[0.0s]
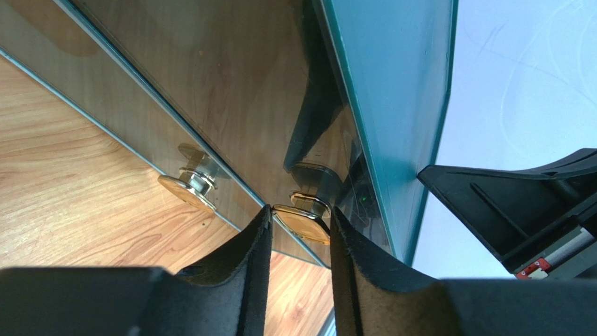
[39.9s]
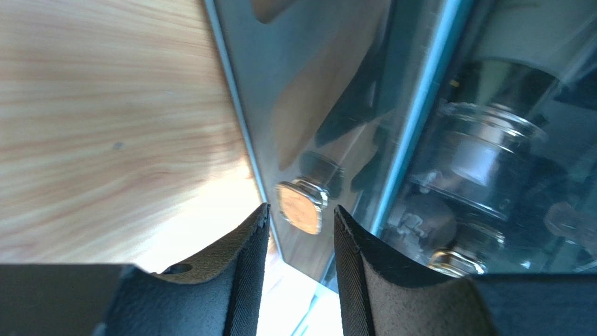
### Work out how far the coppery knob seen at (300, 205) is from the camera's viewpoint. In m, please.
0.146 m

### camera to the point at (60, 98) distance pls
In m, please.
0.082 m

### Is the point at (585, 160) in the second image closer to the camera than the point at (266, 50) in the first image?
nope

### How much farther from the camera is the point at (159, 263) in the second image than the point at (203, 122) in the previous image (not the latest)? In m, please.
0.028 m

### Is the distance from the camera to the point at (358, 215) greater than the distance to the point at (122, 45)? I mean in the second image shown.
yep

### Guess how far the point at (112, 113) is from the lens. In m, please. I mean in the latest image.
0.097 m

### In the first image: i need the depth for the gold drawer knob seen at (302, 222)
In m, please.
0.144 m

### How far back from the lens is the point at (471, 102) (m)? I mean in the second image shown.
0.120 m

